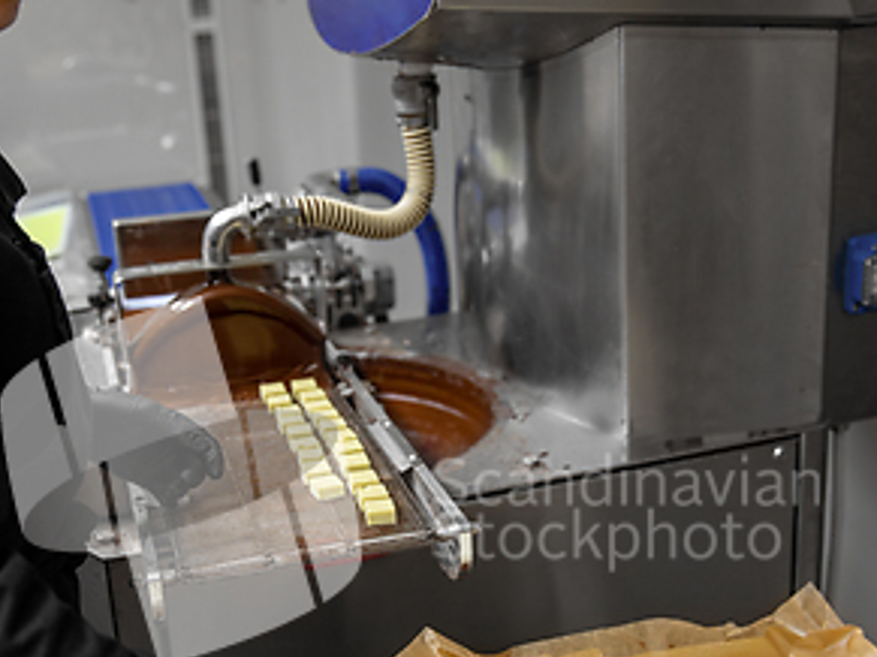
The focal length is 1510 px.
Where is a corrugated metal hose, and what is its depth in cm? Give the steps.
Pixel: (390, 215)
Edges: (305, 224), (435, 170)
Apparent span = √((435 − 305)² + (224 − 170)²) = 141 px
Physical span ≈ 14.9 cm
Depth = focal length × physical span ÷ apparent span = 1510 × 14.9 ÷ 141 = 159.6 cm
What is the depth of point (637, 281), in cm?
147.0
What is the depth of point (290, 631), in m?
1.468
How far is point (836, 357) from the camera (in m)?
1.567
